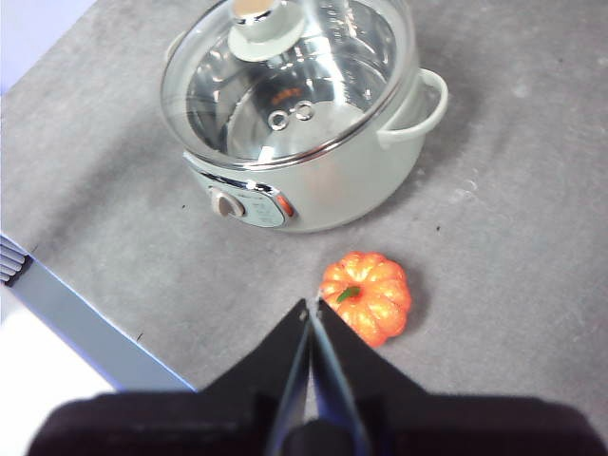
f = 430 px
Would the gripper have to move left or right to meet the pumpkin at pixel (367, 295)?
Right
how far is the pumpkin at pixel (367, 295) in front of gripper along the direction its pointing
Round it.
~0.20 m
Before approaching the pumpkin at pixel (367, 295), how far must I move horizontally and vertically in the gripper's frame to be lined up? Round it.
0.05 m right and 0.11 m down
